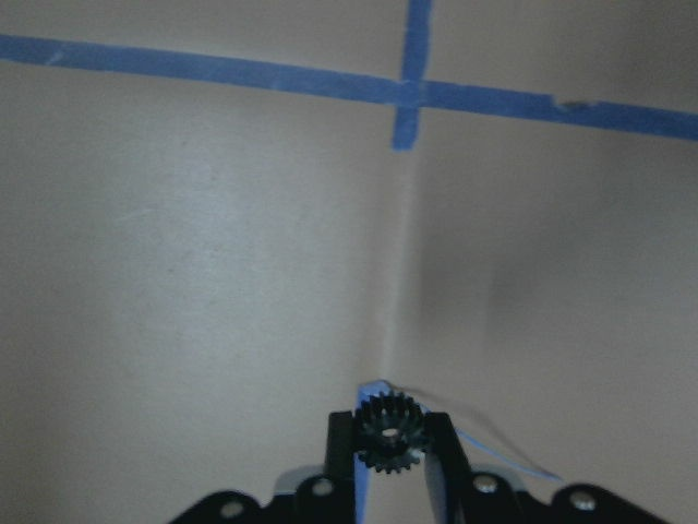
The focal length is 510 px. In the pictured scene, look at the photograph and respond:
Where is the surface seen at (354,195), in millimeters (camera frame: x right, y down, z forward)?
(2, -27, 209)

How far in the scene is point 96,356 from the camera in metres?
0.232

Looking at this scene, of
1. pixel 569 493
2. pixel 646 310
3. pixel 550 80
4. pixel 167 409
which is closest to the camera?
pixel 569 493

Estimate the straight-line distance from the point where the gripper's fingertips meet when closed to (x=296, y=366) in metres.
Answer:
0.079

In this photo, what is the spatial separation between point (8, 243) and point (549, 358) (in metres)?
0.242

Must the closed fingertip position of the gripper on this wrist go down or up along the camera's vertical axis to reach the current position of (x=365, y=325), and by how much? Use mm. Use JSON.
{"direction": "up", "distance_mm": 30}

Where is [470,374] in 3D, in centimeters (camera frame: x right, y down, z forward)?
(5.3, 5.1, 22.7)

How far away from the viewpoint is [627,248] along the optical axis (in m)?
0.211

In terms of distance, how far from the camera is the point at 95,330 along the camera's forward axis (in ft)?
0.750

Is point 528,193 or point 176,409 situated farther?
point 176,409

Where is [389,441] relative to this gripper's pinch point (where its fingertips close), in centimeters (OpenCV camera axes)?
(-0.1, -0.8, -2.0)

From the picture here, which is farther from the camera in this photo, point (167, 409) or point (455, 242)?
point (167, 409)

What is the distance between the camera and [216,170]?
0.685 ft

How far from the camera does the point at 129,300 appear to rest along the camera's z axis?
22.4cm

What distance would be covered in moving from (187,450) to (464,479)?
0.170 metres

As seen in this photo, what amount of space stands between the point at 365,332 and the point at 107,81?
14.8 cm

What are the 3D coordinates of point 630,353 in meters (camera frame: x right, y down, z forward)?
(0.123, 0.040, 0.222)

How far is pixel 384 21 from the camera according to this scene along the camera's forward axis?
0.632 ft

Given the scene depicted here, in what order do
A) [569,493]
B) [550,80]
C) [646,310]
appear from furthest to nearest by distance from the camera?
[646,310], [550,80], [569,493]

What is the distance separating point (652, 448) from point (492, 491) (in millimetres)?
168

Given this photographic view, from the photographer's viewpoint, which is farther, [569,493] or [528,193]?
[528,193]

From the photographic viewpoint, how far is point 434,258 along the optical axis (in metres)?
0.215

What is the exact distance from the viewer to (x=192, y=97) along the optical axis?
202 millimetres

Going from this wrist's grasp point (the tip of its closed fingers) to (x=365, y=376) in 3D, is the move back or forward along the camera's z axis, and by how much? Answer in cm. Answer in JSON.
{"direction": "forward", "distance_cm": 6.9}

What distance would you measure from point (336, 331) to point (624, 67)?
0.156m

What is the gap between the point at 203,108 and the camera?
20.3cm

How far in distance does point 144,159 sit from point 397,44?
0.367 ft
